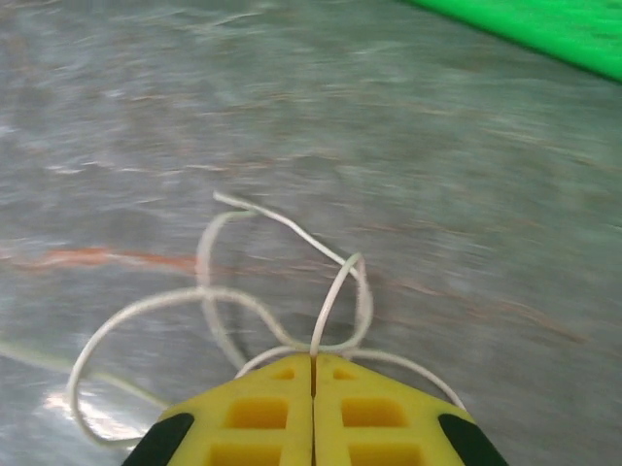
Has the spot at pixel 149,164 got more than 6 cm of space between it and the camera?
yes
how far is the spot at pixel 477,19 from the spot at pixel 242,30 in real life
Measure in centimetres. Roughly is fine.
8 cm
what depth is the spot at pixel 49,58 at
Measure in centimetres. Roughly is fine.
13 cm
What's the camera depth reading for the spot at pixel 362,75, in centimetres? Roughly is fine.
13 cm
What's the depth of the spot at pixel 477,19 in this frame, in centimetres? Roughly is fine.
12 cm
Please verify whether the lens is less than 8.7 cm from the spot at pixel 487,32.
no
